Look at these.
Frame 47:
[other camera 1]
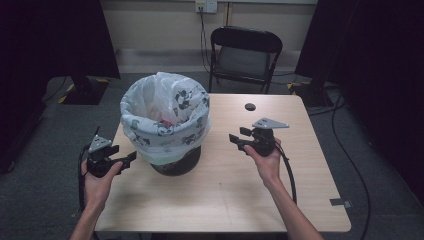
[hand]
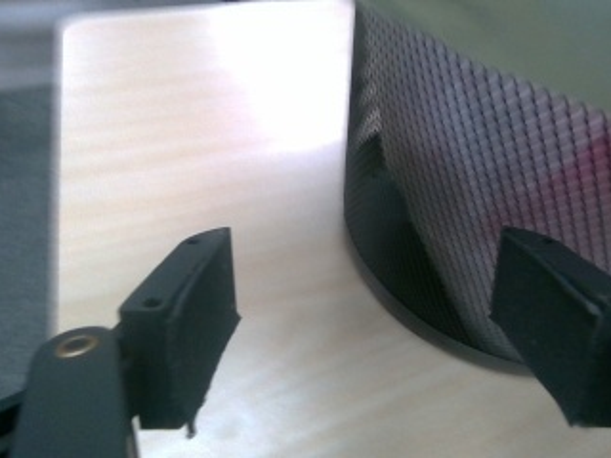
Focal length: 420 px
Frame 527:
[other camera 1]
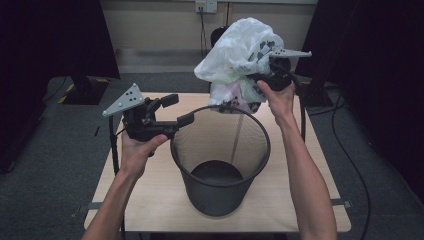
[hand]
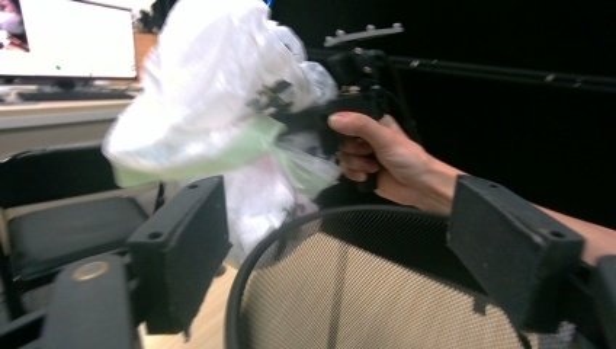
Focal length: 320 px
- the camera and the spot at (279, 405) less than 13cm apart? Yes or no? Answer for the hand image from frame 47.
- no
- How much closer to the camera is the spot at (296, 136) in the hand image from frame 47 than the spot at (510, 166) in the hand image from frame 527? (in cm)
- 79.0cm
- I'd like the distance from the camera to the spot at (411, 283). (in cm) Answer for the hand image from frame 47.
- around 20.5cm
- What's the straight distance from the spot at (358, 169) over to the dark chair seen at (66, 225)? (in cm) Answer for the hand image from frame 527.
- around 114.5cm
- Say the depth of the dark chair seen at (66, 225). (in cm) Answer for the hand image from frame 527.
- around 105.4cm
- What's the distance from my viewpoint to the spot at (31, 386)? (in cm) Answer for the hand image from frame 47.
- around 6.5cm
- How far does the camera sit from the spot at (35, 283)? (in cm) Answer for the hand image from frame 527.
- around 86.8cm
